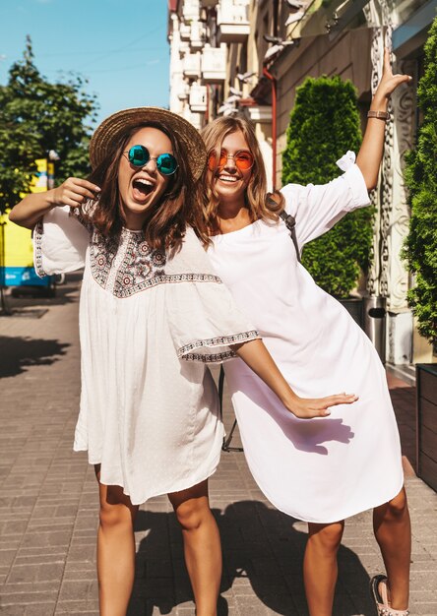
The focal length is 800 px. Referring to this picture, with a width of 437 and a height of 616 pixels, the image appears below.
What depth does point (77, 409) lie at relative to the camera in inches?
322

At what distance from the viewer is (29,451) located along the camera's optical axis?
21.2 feet

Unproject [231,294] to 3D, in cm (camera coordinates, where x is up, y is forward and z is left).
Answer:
(5, 287, -5)

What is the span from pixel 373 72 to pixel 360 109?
155 centimetres

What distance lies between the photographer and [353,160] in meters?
3.18

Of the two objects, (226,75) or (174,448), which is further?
(226,75)

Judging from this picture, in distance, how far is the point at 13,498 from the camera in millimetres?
5211

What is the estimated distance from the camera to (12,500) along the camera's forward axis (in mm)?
5172

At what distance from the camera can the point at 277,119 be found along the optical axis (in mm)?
19609

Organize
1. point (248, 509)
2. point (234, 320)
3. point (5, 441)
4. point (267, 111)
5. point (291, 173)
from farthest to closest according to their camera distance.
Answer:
point (267, 111) > point (291, 173) > point (5, 441) > point (248, 509) > point (234, 320)

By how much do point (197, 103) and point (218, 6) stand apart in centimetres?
1270

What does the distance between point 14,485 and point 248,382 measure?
10.2 ft

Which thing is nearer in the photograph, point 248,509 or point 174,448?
point 174,448

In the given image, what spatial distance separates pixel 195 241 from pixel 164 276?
17cm

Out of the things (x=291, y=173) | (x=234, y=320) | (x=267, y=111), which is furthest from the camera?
(x=267, y=111)

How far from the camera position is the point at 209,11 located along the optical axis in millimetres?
37375

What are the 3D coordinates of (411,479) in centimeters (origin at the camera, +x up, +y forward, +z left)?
(-116, 545, -131)

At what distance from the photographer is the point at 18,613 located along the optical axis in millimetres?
3523

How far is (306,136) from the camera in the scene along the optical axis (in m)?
10.6

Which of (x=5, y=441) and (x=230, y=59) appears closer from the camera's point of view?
(x=5, y=441)

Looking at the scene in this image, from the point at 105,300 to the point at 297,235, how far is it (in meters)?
0.76

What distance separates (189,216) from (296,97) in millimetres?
8331

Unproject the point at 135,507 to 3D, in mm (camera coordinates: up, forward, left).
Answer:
(-757, 3055, 316)
